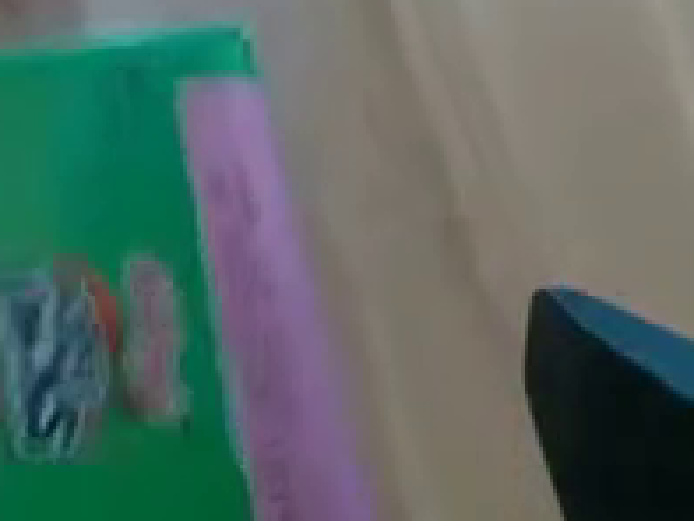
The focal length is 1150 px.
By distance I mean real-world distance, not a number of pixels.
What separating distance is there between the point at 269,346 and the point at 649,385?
0.04 meters

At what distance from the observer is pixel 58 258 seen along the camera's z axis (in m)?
0.11

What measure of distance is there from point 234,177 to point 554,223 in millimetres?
162

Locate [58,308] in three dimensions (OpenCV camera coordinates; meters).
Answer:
(-0.027, 0.005, 0.106)

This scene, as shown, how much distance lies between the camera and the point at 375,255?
25.4cm

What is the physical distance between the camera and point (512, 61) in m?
0.28

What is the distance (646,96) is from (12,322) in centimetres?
21.0

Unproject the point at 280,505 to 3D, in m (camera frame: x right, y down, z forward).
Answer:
(-0.007, 0.022, 0.107)

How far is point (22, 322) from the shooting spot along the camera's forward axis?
0.343 feet

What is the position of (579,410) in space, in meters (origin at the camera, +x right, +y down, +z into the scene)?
(0.019, 0.012, 0.103)

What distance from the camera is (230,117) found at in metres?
0.12

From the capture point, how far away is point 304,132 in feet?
0.85

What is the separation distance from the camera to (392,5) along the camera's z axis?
27.4 centimetres

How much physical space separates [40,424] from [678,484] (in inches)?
2.06

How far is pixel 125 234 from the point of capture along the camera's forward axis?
0.11m

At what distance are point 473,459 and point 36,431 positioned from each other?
155 mm

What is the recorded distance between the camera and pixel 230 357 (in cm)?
11.0
